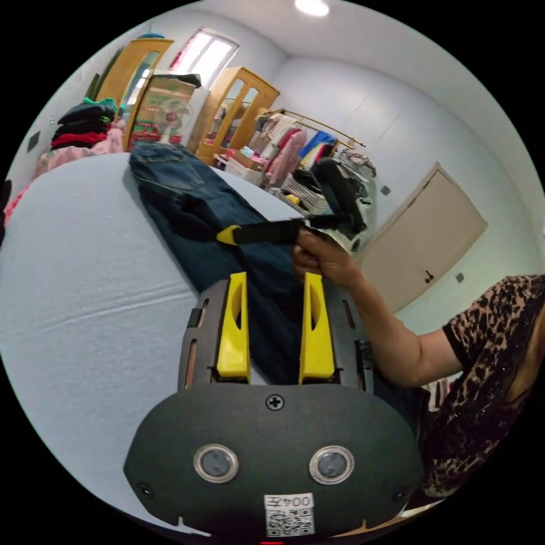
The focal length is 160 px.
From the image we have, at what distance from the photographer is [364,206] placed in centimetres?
201.4

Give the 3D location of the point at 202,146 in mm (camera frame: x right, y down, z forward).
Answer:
(-1522, -2793, 2509)

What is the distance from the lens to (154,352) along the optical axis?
149mm

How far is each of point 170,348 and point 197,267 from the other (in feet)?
0.43

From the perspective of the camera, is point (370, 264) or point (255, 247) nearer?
point (255, 247)

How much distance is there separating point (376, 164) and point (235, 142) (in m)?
3.07

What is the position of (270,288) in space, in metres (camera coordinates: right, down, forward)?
(-0.007, 0.018, 0.297)

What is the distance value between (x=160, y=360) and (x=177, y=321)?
59 millimetres

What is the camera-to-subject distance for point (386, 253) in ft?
7.56

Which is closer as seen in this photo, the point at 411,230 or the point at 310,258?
the point at 310,258

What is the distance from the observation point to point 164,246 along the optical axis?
0.803 feet

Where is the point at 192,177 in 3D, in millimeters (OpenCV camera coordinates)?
(-256, -313, 401)

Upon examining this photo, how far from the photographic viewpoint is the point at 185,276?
23.6 centimetres

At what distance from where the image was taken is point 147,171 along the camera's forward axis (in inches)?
11.67

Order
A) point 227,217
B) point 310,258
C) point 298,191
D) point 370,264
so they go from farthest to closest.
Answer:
point 370,264, point 298,191, point 227,217, point 310,258

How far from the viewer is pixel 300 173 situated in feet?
5.32

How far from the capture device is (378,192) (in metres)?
2.12

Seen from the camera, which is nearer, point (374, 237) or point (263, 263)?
point (263, 263)

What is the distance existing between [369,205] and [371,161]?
0.89 metres

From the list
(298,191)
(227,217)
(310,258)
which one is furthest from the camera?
(298,191)

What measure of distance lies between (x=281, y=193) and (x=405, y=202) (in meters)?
2.06

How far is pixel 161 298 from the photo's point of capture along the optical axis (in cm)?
19.3

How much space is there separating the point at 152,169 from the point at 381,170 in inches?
120.65
